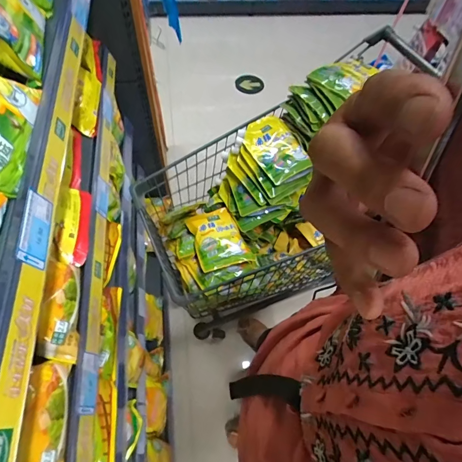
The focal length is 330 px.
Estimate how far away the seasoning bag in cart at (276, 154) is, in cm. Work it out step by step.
Edges: (254, 121), (294, 176)
True span ≈ 17.9 cm
Apparent span = √((294 − 254)² + (176 − 121)²) = 68 px
Depth = focal length × true span ÷ apparent span = 330 × 17.9 ÷ 68 = 86.9 cm
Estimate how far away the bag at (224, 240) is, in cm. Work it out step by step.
Edges: (210, 212), (229, 266)
True span ≈ 15.4 cm
Apparent span = √((229 − 210)² + (266 − 212)²) = 57 px
Depth = focal length × true span ÷ apparent span = 330 × 15.4 ÷ 57 = 89.2 cm
